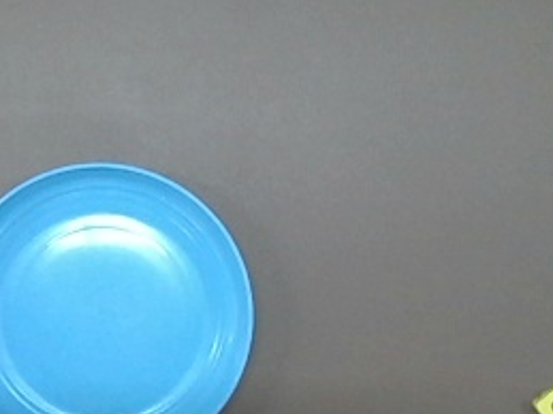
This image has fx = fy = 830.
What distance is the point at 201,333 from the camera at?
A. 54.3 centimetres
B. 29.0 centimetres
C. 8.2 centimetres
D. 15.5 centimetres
A.
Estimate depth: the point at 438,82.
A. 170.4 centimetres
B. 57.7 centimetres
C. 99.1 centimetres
B.
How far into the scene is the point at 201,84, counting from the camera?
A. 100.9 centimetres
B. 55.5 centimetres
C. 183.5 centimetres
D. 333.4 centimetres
B.
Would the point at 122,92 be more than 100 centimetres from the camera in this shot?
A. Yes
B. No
B.
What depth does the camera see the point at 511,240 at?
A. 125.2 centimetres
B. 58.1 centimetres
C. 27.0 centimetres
B.
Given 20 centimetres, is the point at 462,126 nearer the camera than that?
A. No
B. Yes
A.
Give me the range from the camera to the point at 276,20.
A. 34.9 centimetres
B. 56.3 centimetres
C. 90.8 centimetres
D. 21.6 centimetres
B.
